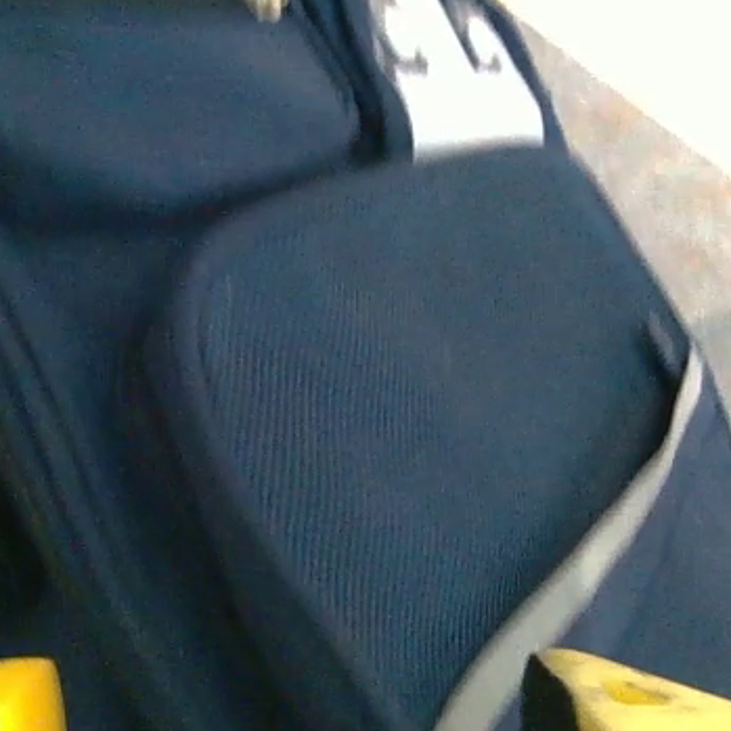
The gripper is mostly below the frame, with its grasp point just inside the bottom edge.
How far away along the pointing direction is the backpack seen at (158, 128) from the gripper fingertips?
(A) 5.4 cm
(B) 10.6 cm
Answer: (B)
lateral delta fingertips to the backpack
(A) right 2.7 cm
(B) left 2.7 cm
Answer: (B)
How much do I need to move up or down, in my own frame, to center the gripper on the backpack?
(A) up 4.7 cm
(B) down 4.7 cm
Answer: (A)
